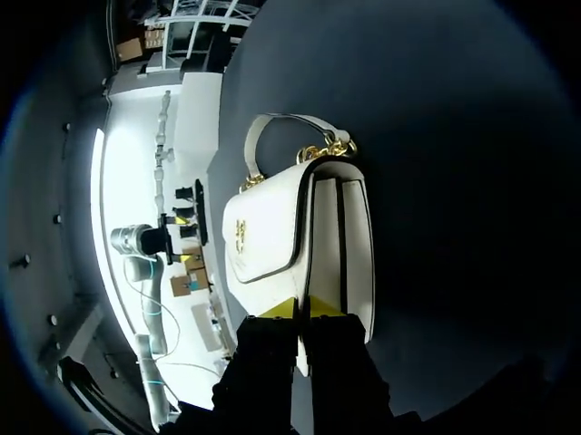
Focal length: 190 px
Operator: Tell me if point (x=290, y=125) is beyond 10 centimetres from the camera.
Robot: yes
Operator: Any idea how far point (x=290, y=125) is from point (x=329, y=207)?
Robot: approx. 11.7 centimetres
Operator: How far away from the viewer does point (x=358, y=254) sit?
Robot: approx. 12.2 centimetres
